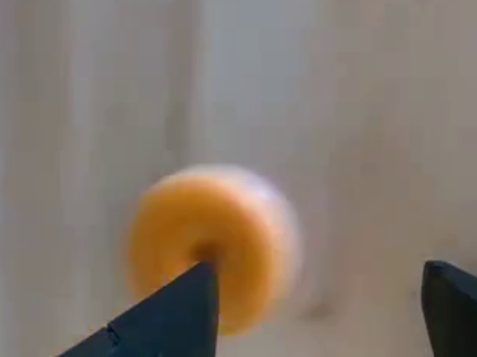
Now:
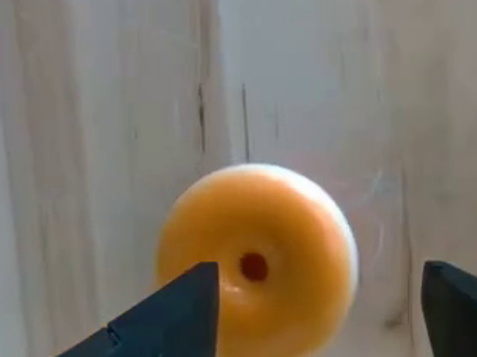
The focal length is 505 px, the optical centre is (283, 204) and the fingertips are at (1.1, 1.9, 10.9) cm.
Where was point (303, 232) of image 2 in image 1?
[258, 228]
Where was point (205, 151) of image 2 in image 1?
[174, 149]
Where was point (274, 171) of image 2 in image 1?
[236, 171]
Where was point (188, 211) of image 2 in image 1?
[158, 204]
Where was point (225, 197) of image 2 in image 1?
[192, 194]
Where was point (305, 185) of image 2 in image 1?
[262, 185]
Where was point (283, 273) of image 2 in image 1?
[236, 264]
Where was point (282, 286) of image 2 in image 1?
[232, 276]
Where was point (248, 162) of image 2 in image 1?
[213, 161]
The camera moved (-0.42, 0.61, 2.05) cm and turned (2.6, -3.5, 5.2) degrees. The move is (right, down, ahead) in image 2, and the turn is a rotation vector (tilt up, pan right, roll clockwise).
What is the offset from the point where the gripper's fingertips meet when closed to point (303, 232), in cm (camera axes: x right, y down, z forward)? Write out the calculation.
In image 1: (258, 228)
Lens distortion: small
With the camera's turn undone = (258, 228) rotated by (-2.6, 3.5, -5.2) degrees = (292, 252)
Shift in y = 252 - 232 = 20 px
Pixels from centre = 252 - 204 = 48 px
Depth = (focal length * move down - pixels from centre * move ahead) / shift = (505 * 0.61 - 48 * 2.05) / 20 = (308.05 - 98.4) / 20 = 209.65 / 20 = 10.5 cm
Right of the camera = (x - centre x) * depth / focal length = (303 - 283) * 10.5 / 505 = 0.4 cm
Down from the camera = (y - centre y) * depth / focal length = (232 - 204) * 10.5 / 505 = 0.6 cm
From the fingertips = (right, down, depth) - fingertips = (0.4, 0.6, 10.5) - (1.1, 1.9, 10.9) = (-0.7, -1.3, -0.4) cm
Would the fingertips close on that exact spot? maybe
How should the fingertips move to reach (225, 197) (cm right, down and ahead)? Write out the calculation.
In image 1: (192, 194)
Lens distortion: small
With the camera's turn undone = (192, 194) rotated by (-2.6, 3.5, -5.2) degrees = (224, 224)
Shift in y = 224 - 197 = 27 px
Pixels from centre = 224 - 204 = 20 px
Depth = (focal length * move down - pixels from centre * move ahead) / shift = (505 * 0.61 - 20 * 2.05) / 27 = (308.05 - 41) / 27 = 267.05 / 27 = 9.9 cm
Right of the camera = (x - centre x) * depth / focal length = (225 - 283) * 9.9 / 505 = -1.1 cm
Down from the camera = (y - centre y) * depth / focal length = (197 - 204) * 9.9 / 505 = -0.1 cm
From the fingertips = (right, down, depth) - fingertips = (-1.1, -0.1, 9.9) - (1.1, 1.9, 10.9) = (-2.2, -2.0, -1.0) cm
Would the fingertips close on that exact spot? no
